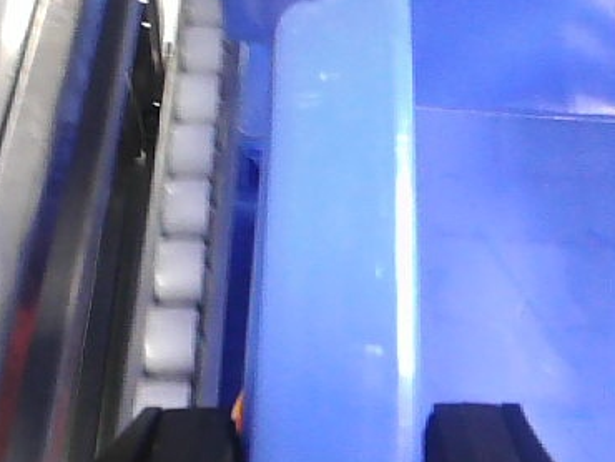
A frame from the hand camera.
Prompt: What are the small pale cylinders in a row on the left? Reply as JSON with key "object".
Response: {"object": "rollers"}

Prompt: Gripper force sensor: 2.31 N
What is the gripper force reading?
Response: The gripper force reading is 2.31 N.

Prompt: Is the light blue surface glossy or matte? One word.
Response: Glossy

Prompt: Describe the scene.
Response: A long, light blue shape runs up the middle of the view, with dark gripper fingers on either side at the bottom. Darker blue, shiny surfaces fill the right side. On the left are a line of whitish rollers and some metal rails.

Prompt: For this image, is the bin seen at (536,286) less than 20 inches away from the camera?
Response: Yes

Prompt: Give me the direct distance from the bin seen at (536,286) to the point at (363,29). (in inches) Tell me briefly.
Response: About 8.0 inches.

Prompt: Out of the point at (542,294) and the point at (338,313), which is closer in? Tell me briefly.
Response: Closer: the point at (338,313)

Prompt: Looking at this photo, is the point at (602,383) or the point at (216,175) farther from where the picture was taken? Answer in a sentence.
Response: The point at (216,175) is deeper.

